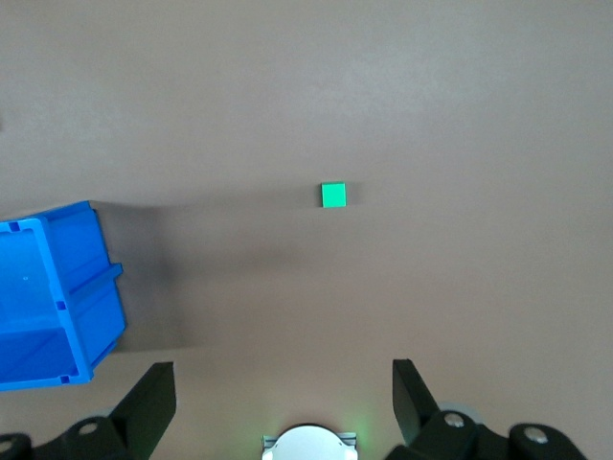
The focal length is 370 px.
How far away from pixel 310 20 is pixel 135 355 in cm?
66.0

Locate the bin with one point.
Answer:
[54, 298]

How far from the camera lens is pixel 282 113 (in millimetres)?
570

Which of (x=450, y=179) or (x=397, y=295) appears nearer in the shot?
(x=450, y=179)

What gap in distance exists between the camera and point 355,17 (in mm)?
528

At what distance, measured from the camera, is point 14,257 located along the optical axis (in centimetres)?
63.8

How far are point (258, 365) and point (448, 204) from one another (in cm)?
44.8

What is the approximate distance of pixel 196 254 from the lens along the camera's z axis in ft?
2.105

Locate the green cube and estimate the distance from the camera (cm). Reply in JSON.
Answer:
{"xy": [331, 195], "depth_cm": 57.6}

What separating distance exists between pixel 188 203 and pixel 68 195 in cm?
20.7

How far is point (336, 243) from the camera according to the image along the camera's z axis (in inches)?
24.56

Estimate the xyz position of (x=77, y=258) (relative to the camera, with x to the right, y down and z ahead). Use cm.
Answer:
(-35.2, 4.1, 55.9)

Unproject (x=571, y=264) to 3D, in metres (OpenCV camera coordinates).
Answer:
(0.437, 0.056, 0.612)

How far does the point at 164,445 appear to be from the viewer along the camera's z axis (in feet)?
2.503

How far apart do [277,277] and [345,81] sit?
0.336 metres

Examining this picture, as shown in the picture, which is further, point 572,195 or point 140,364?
point 140,364

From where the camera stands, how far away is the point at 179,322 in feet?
2.234

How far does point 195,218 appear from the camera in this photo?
624mm

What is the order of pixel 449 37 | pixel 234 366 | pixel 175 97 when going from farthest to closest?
pixel 234 366 > pixel 175 97 > pixel 449 37
